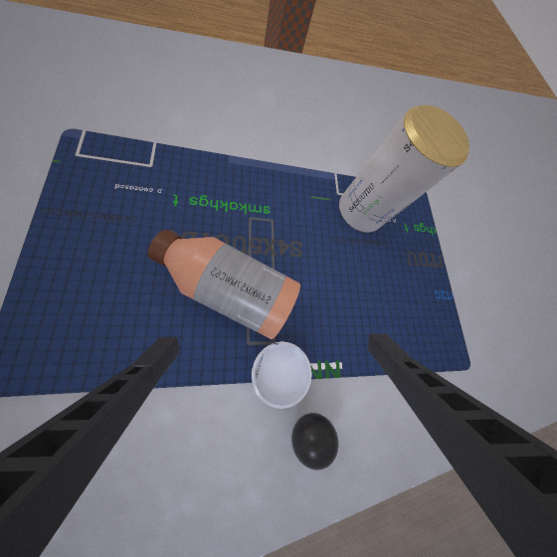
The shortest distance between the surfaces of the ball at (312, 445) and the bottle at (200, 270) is 7.2 centimeters.
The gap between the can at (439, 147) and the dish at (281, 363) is 16.7 centimeters.
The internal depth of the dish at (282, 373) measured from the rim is 0.9 centimeters.
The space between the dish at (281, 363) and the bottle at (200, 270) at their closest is 0.8 centimeters.
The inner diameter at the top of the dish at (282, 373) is 5.2 centimeters.
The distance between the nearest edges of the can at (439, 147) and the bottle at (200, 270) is 12.2 centimeters.
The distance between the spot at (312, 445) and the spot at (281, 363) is 6.9 centimeters.
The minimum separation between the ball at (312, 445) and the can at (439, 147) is 21.3 centimeters.
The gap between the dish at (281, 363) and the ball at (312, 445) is 1.1 centimeters.
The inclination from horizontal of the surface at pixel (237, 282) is 12°.
